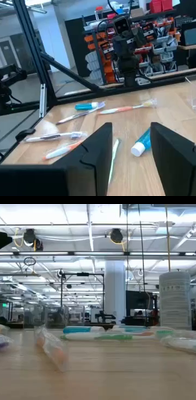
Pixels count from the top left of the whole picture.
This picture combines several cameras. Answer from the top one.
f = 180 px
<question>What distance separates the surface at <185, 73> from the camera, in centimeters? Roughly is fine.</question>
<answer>about 74 centimeters</answer>
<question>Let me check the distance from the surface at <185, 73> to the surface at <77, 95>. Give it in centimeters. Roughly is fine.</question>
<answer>about 50 centimeters</answer>
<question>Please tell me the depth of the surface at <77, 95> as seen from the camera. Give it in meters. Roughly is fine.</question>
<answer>about 0.83 meters</answer>
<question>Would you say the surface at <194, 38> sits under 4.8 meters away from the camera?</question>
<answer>yes</answer>
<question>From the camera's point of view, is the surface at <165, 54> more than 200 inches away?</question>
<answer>no</answer>
